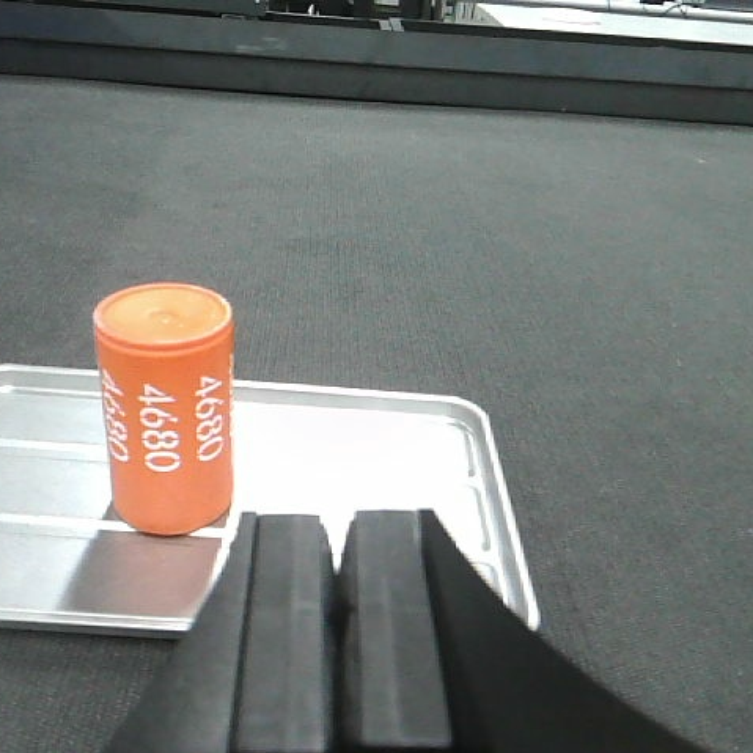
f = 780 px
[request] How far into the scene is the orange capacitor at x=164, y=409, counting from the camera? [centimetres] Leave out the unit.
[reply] 25.6
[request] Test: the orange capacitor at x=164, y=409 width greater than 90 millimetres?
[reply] no
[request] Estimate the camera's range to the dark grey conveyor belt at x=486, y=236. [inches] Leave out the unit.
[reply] 22.5
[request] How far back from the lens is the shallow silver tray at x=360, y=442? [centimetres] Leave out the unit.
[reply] 34.0
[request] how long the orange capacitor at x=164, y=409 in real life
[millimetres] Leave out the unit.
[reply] 89
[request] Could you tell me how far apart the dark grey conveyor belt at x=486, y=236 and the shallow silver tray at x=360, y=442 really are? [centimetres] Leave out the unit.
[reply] 28.1
